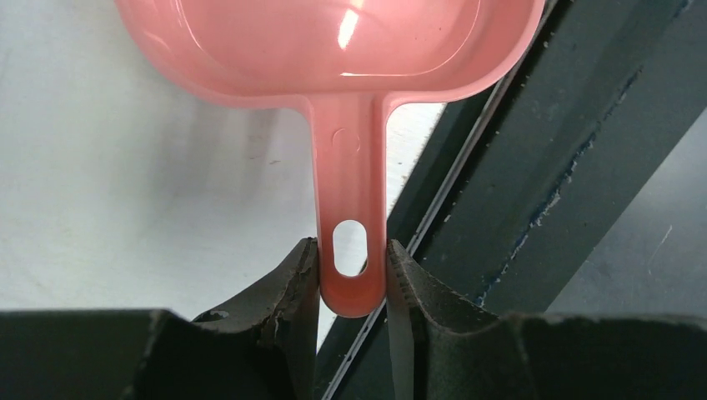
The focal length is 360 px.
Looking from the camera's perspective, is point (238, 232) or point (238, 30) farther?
point (238, 232)

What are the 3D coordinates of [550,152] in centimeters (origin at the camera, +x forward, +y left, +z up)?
(21.4, -11.4, 3.0)

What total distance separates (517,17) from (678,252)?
0.289 m

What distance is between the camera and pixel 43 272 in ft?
0.571

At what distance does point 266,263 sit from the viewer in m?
0.201

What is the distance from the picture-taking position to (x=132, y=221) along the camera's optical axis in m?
0.172

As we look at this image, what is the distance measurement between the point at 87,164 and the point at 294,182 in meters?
0.090

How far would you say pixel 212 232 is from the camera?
0.605ft

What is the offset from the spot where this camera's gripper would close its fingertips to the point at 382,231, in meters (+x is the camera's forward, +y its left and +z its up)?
(-0.018, -0.010, 0.009)

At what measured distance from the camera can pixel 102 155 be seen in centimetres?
15.6

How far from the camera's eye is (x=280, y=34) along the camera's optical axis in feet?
0.416

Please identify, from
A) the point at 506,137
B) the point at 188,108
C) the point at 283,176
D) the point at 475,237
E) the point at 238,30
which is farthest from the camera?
the point at 475,237

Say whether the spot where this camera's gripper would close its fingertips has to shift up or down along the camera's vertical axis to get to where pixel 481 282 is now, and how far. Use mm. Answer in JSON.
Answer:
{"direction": "down", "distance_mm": 36}

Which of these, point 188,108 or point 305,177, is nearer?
point 188,108

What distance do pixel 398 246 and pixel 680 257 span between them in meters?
0.303

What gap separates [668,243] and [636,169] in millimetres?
94

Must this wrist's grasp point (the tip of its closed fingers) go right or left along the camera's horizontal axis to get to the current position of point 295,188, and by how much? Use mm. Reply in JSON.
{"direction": "left", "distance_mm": 30}

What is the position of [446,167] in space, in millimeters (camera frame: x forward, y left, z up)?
(206, -50, 21)

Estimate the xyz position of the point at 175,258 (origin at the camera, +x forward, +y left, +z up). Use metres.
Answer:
(0.187, 0.095, -0.028)

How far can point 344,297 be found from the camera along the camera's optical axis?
0.137 metres

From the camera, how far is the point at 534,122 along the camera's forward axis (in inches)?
7.98

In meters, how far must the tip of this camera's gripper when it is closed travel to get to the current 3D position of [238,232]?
0.072

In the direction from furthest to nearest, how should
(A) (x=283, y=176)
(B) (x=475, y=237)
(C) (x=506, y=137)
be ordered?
(B) (x=475, y=237) > (C) (x=506, y=137) > (A) (x=283, y=176)

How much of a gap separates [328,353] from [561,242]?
0.180 metres

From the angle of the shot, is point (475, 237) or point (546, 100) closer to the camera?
point (546, 100)

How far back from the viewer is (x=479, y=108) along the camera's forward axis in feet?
0.640
